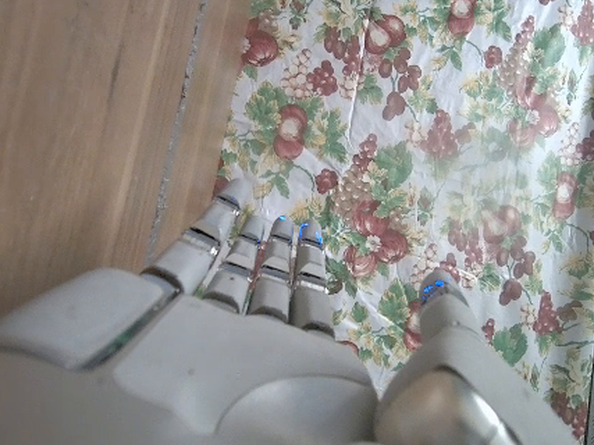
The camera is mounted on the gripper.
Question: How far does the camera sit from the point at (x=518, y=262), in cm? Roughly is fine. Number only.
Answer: 62

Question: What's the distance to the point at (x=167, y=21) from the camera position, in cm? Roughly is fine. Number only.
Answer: 24

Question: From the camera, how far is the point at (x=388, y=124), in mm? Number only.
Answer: 605

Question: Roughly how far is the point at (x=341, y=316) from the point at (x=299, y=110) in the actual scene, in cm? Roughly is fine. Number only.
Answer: 36

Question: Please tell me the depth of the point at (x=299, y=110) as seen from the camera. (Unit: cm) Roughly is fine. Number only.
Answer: 59

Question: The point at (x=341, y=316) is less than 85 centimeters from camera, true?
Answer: Yes.

